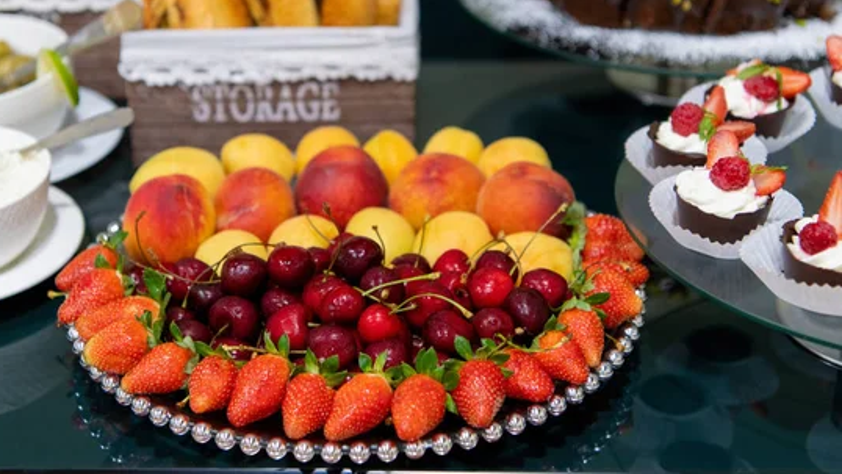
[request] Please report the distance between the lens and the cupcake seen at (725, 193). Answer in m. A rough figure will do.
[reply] 1.00 m
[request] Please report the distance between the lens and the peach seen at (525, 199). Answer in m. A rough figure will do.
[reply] 1.07 m
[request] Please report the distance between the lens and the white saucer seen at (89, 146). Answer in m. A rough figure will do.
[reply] 1.23 m
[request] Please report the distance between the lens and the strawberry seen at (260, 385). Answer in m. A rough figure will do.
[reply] 0.92 m
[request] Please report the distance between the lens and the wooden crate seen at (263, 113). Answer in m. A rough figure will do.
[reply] 1.21 m
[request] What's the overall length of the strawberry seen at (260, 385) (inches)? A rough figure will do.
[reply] 2 in
